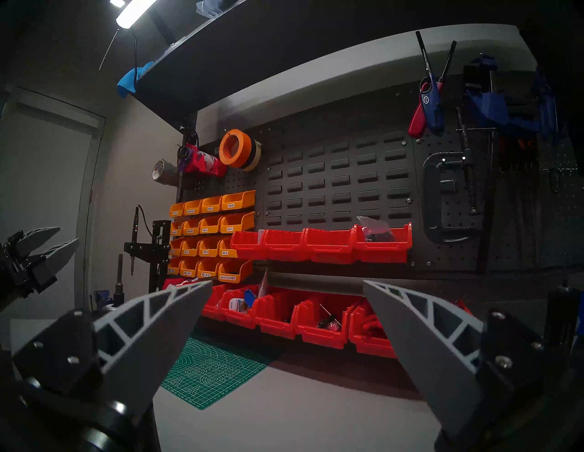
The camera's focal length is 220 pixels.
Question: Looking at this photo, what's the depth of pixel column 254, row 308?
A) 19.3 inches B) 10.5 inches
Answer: A)

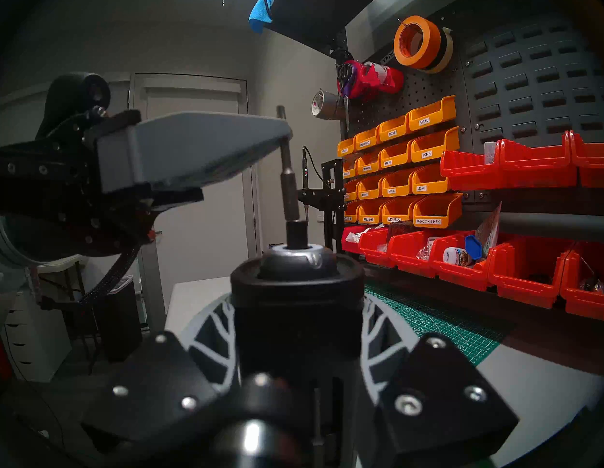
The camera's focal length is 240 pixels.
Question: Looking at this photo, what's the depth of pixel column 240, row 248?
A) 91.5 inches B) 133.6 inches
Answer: A)

